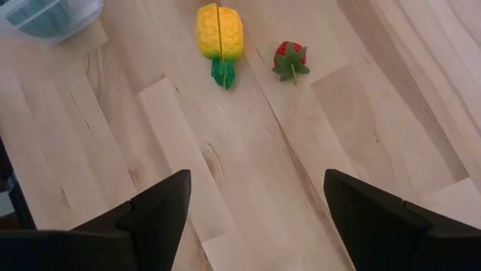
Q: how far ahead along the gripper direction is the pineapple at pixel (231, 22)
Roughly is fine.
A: 6 inches
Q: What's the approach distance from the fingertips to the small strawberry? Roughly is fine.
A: 6 inches
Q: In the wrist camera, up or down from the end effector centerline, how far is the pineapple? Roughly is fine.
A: Up: 3 inches
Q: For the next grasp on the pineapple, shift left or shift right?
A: Left
